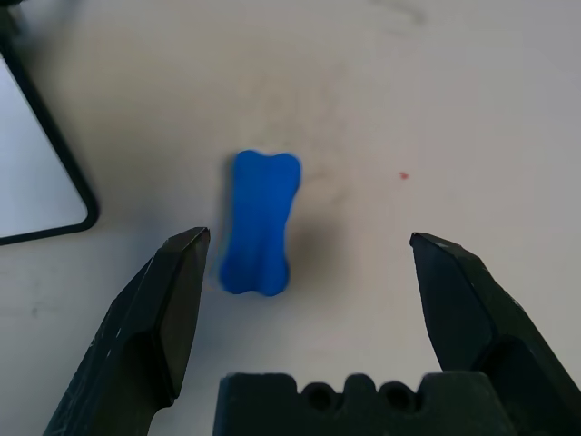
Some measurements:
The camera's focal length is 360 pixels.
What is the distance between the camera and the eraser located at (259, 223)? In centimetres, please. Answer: 16.4
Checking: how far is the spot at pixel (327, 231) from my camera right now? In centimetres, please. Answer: 16.6
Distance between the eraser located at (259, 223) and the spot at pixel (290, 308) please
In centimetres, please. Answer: 4.1
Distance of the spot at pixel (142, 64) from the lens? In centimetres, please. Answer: 18.1
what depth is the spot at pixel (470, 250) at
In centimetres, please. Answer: 16.0
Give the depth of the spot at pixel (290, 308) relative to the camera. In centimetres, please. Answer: 16.3
